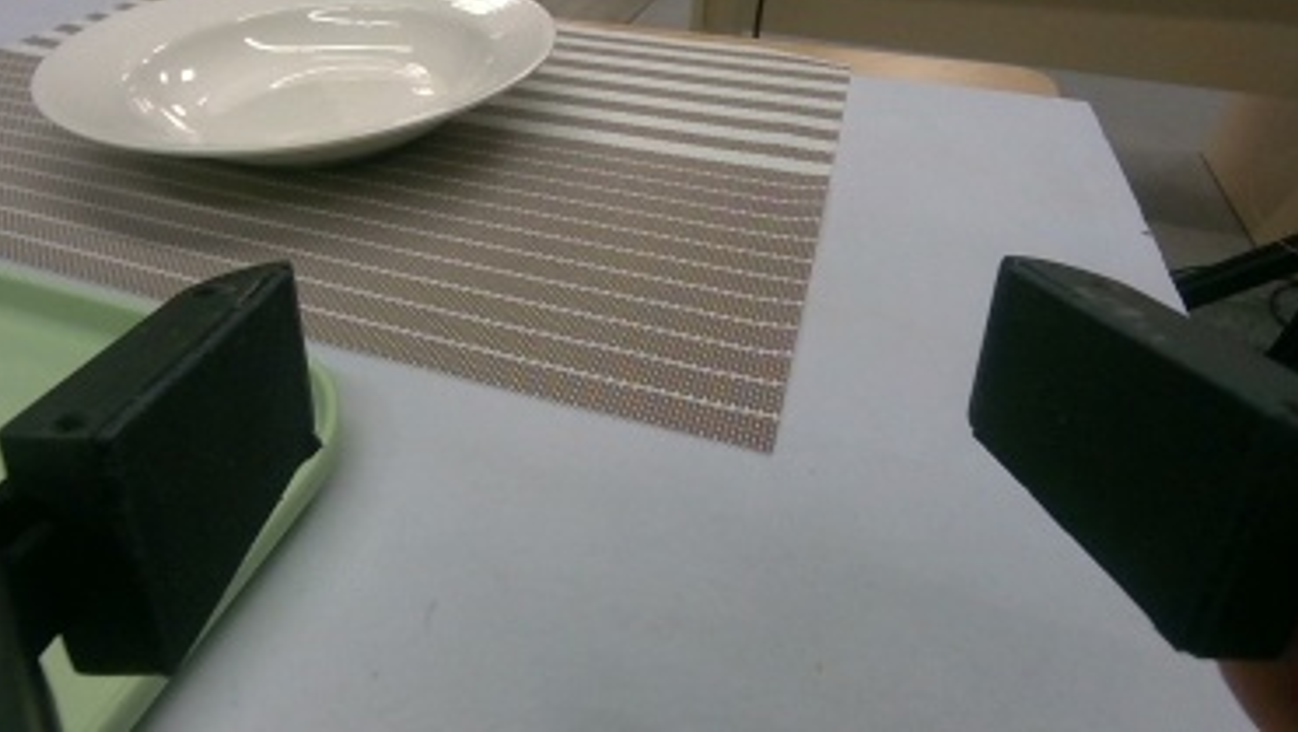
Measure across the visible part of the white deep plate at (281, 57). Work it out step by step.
Real span ≈ 20.2 cm
Opposite edges: (29, 93), (555, 45)
Span in pixels = sqrt((555 - 29)^2 + (93 - 45)^2) = 528 px
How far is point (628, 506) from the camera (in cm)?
18.0
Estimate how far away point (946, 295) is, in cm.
24.3
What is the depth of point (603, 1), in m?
2.855
